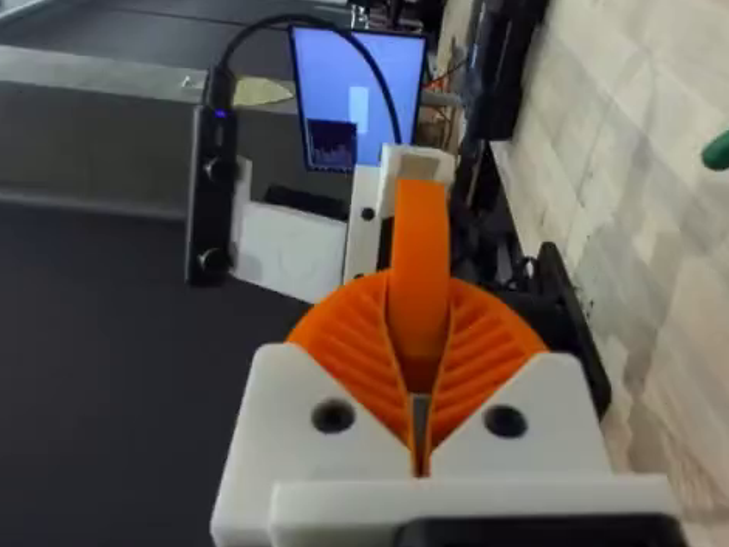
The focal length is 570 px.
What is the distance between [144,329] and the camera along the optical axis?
9.280 feet

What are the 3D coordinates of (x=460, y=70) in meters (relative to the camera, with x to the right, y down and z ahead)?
(0.293, -0.619, 1.699)

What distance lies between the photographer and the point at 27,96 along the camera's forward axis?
129.79 inches

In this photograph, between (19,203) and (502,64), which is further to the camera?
(19,203)

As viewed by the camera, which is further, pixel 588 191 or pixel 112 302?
pixel 112 302

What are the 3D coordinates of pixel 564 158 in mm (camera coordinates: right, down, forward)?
(196, -112, 541)

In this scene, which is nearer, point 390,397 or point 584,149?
point 390,397

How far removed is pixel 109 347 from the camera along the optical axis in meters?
2.713

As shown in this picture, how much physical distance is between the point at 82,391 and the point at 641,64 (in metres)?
2.605

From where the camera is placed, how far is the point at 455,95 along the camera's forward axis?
1583 mm

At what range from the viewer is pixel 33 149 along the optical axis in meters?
3.456

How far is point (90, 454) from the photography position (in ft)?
7.348

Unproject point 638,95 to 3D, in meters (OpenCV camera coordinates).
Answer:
(0.198, -0.129, 0.395)

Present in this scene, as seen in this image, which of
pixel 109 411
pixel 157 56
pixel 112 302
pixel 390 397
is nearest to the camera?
pixel 390 397

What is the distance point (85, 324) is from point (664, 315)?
2.927 m

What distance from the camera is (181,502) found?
2119 mm

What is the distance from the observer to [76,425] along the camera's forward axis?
2350 millimetres

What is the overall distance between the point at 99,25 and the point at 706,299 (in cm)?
558.7

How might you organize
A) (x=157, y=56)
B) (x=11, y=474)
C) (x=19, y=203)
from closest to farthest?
1. (x=11, y=474)
2. (x=19, y=203)
3. (x=157, y=56)

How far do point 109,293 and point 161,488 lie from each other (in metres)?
1.252

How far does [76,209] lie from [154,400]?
169.7 centimetres

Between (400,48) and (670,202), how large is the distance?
122.7cm

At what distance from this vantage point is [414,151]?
0.289 metres
